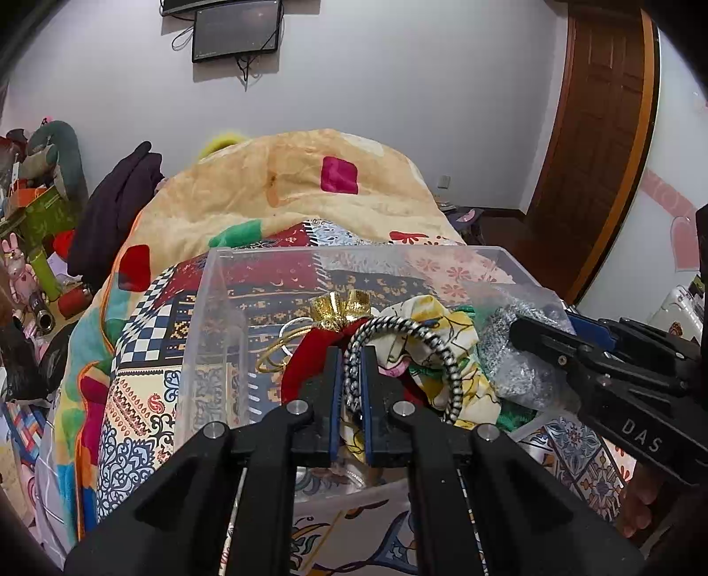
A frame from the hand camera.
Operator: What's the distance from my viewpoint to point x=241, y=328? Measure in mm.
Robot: 204 mm
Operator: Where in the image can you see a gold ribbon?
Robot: x=341, y=306
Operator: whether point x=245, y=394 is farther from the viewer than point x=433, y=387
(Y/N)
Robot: Y
